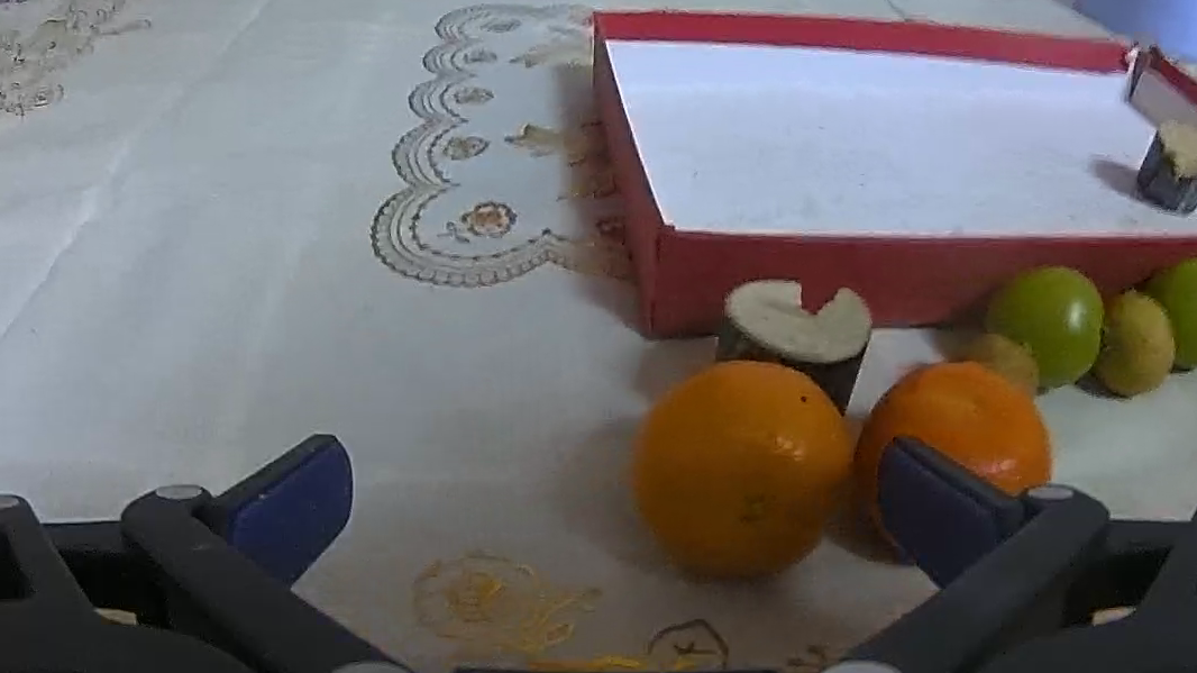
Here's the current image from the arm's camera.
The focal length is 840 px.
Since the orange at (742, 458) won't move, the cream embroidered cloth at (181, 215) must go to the right in the image to meet it.
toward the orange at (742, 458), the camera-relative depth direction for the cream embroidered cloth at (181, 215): closer
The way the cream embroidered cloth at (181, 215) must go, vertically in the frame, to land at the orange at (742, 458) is down.
